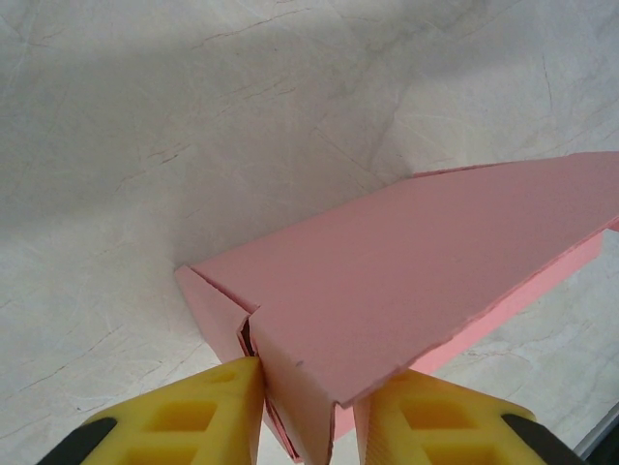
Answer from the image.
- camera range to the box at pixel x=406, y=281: 0.093 meters
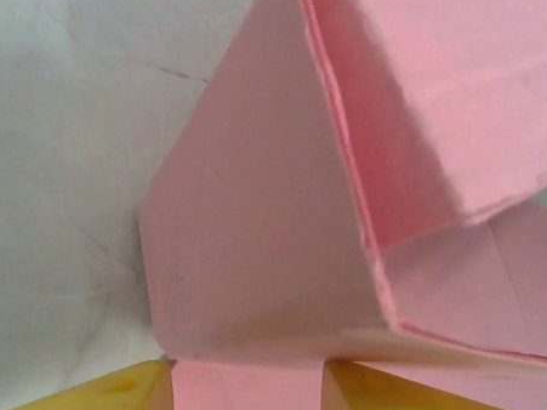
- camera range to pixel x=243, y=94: 0.075 meters
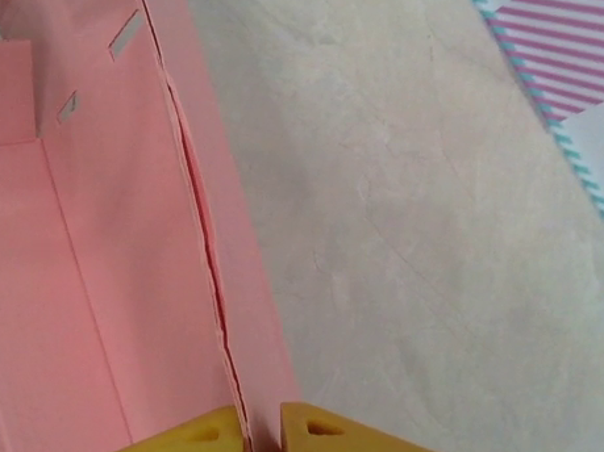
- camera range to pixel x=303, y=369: 0.221 meters
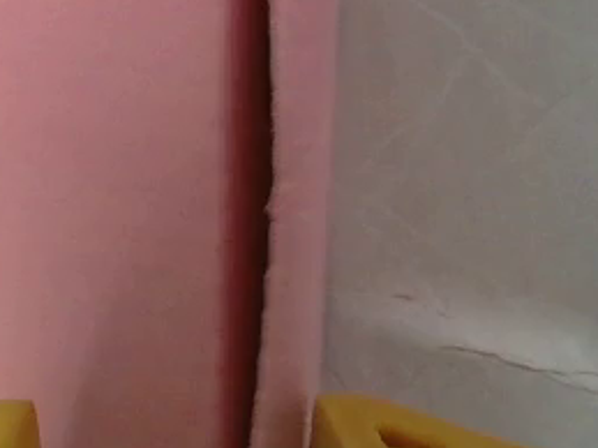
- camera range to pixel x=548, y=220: 0.127 meters
